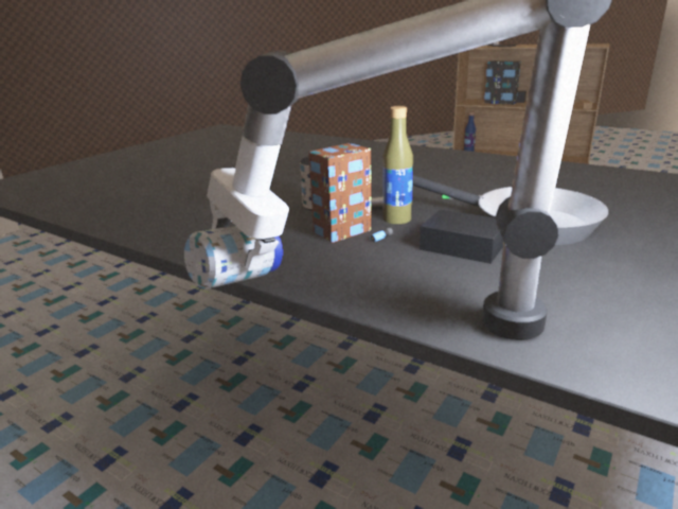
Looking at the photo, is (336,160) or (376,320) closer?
(376,320)

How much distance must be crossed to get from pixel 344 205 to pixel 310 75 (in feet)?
1.407

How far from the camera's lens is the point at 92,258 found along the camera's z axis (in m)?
2.527

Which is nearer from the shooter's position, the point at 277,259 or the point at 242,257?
the point at 242,257

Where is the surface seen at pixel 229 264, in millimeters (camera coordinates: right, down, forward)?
(-143, 13, 671)

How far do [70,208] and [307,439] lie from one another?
844mm

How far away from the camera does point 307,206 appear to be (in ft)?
3.817

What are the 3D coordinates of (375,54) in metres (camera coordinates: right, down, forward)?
(0.039, -0.216, 0.557)

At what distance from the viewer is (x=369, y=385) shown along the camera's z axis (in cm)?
159.3

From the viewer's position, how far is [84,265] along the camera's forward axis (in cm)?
245.3

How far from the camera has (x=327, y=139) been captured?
1828 mm

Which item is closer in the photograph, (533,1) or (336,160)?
(533,1)

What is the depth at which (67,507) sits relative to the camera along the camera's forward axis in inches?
48.33

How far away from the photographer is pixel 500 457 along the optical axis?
1320 mm

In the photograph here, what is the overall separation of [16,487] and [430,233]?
47.37 inches

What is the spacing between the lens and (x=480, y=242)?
88.6 cm

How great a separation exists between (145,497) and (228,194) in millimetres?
946

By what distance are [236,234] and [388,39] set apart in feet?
1.020

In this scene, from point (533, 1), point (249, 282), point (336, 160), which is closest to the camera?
point (533, 1)

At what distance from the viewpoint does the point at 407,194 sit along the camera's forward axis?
1.056m

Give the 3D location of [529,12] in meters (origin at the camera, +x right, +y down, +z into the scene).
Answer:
(0.196, -0.250, 0.532)

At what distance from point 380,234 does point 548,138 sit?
0.450 metres

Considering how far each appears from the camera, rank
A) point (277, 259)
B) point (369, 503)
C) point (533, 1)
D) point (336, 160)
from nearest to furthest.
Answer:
point (533, 1) < point (277, 259) < point (336, 160) < point (369, 503)
